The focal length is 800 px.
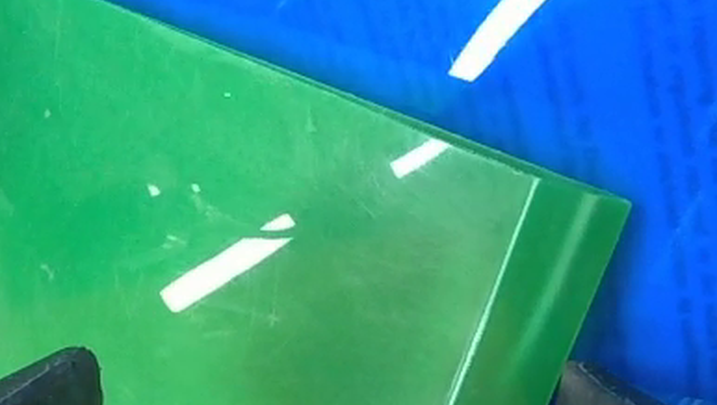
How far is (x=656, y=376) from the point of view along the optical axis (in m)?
0.137

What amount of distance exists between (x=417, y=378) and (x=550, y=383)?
0.077ft

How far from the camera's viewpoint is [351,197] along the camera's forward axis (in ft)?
0.481

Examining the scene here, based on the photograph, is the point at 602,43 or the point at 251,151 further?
the point at 251,151

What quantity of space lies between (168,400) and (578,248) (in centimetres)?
10.3

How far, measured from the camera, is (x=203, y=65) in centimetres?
16.4

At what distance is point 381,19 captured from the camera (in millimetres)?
146

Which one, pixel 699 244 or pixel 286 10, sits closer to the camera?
pixel 699 244

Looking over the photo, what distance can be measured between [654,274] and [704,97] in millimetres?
30

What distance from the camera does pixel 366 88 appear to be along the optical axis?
0.152m

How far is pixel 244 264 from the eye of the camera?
16.3cm

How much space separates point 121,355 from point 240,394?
38mm

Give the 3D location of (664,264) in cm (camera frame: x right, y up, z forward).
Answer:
(5.0, -1.0, 13.0)

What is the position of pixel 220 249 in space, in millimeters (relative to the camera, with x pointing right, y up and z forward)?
(-29, -10, 167)

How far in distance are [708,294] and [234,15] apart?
4.10 inches

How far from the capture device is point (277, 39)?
16.1cm

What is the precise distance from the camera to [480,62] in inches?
5.43

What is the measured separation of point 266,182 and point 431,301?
4.2cm

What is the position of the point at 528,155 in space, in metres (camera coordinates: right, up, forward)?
(0.029, 0.008, 0.137)

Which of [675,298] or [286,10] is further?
[286,10]

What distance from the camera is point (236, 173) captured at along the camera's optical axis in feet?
0.531
